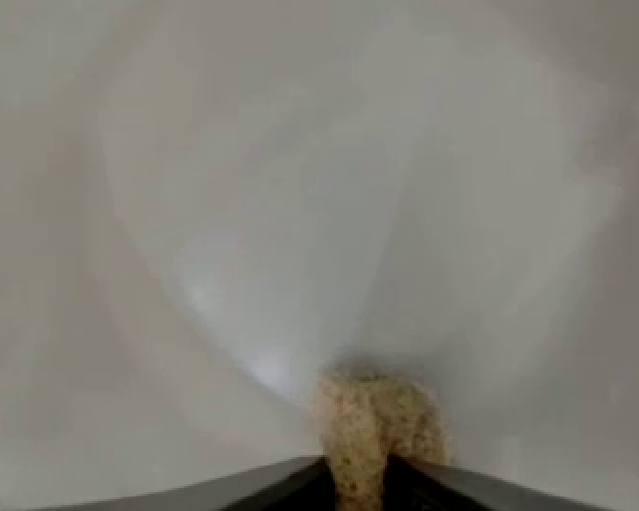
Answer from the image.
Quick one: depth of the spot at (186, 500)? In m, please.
Maybe 0.054 metres.
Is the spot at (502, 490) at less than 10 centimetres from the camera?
Yes.
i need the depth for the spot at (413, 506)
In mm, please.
Roughly 67 millimetres.
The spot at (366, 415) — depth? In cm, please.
Depth: 9.6 centimetres.
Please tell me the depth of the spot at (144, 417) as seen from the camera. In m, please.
The depth is 0.109 metres.
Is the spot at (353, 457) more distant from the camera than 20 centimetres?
No.
